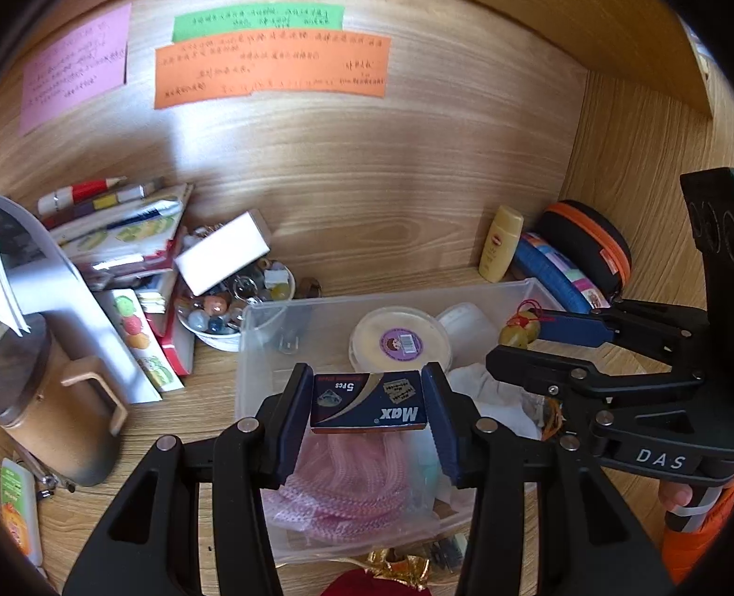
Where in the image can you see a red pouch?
(378, 590)

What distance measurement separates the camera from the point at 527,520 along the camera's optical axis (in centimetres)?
14.0

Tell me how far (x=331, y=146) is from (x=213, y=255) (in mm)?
144

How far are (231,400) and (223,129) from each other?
0.23 m

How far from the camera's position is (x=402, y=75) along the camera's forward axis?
0.21 m

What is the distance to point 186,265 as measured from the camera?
0.19 m

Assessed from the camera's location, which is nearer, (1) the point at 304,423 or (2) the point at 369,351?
(1) the point at 304,423

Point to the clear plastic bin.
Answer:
[252,321]

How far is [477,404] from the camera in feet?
0.46

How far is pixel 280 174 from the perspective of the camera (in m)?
0.24

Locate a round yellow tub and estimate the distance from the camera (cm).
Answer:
[400, 342], 18.9 cm

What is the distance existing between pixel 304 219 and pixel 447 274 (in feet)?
0.67

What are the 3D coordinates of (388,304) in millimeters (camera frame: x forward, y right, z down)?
(212, 16, 5)

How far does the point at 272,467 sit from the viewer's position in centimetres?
6.4

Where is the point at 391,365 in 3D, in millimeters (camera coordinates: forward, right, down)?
(174, 15, 41)

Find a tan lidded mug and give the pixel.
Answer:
(46,407)

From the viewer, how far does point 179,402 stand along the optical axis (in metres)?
0.20

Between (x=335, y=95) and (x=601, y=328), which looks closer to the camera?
(x=601, y=328)

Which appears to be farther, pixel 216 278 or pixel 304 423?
pixel 216 278

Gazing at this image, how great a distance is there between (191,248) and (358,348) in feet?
0.47

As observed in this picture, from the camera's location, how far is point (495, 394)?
144 mm
